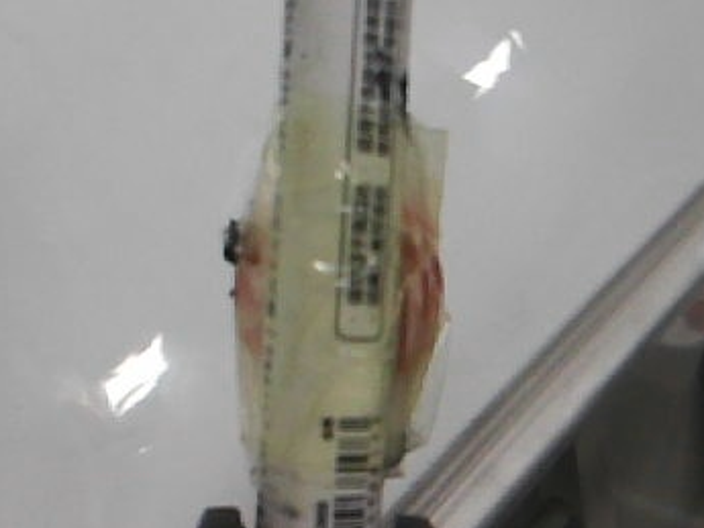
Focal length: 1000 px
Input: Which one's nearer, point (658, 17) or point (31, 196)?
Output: point (31, 196)
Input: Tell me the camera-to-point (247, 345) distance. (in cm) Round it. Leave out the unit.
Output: 11
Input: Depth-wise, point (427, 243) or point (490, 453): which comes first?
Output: point (427, 243)
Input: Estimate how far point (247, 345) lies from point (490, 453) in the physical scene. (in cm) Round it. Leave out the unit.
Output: 13
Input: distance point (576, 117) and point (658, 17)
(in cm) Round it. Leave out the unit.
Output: 5
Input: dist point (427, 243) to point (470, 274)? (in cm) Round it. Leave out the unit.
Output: 14
